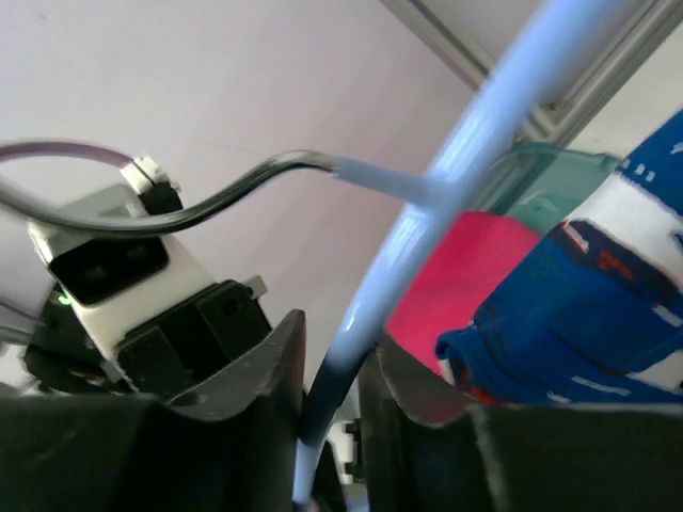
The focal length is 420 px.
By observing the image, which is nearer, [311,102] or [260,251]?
[311,102]

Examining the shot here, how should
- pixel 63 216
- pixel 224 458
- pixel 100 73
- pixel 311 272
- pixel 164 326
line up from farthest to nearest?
pixel 311 272 → pixel 100 73 → pixel 164 326 → pixel 63 216 → pixel 224 458

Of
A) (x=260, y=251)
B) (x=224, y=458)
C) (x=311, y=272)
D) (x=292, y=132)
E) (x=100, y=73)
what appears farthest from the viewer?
(x=311, y=272)

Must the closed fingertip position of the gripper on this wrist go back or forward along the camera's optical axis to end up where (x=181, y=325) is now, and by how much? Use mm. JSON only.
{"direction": "forward", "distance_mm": 31}

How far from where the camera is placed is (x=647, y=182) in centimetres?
13.6

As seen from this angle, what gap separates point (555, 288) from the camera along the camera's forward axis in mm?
154

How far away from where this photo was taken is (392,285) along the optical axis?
0.307 ft

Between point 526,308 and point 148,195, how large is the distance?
0.523 feet

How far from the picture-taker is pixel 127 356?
16.6 centimetres

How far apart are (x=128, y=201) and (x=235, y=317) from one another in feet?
0.211

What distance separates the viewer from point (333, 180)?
2.101 ft

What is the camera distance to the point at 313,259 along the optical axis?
0.724m

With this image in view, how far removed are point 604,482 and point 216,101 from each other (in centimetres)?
57.7

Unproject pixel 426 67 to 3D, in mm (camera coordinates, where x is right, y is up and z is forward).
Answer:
(117, 264, 572)

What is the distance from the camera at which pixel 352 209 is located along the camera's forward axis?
2.238 ft

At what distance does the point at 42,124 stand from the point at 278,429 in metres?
0.577

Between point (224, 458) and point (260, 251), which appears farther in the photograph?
point (260, 251)

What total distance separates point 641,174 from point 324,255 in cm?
60.1

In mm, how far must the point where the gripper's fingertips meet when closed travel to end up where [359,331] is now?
47

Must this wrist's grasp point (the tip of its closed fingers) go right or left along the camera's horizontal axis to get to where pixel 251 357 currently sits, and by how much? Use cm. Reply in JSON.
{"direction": "left", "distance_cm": 1.7}

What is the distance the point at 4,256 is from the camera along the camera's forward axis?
0.584m

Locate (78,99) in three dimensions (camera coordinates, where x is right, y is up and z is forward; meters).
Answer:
(-0.315, 0.192, 0.495)

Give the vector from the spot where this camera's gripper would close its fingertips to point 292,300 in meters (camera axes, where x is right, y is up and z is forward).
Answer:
(-0.085, -0.054, 0.615)

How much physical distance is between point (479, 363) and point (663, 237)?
0.272ft

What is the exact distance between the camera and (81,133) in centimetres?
51.6

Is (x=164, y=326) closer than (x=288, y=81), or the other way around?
(x=164, y=326)

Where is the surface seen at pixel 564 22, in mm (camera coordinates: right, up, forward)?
(38, 41, 71)
